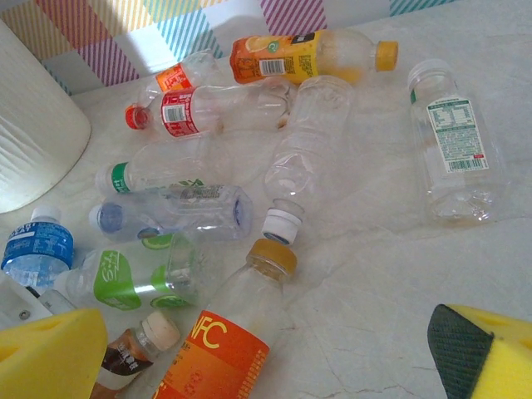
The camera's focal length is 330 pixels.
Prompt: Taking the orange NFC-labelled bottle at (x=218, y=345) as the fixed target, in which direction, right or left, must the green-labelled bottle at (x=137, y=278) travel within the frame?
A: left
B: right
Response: B: right

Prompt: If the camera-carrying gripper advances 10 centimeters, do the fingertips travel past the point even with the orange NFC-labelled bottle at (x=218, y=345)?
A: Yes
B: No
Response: A: Yes

